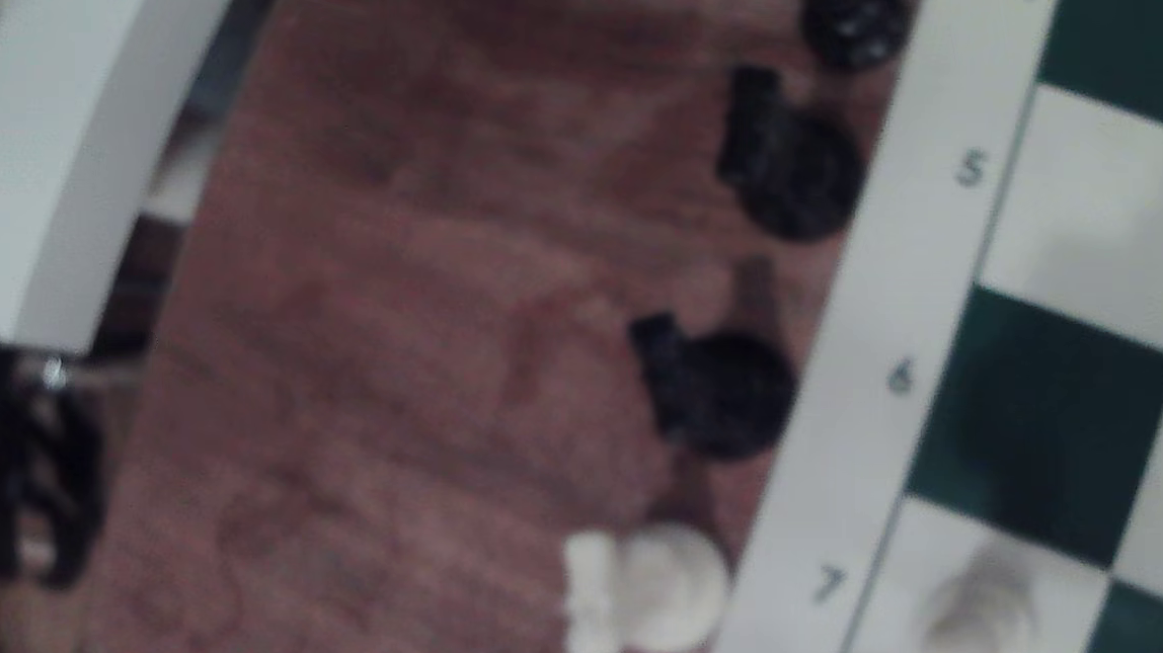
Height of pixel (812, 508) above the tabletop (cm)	0.0
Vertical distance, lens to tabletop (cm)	20.1
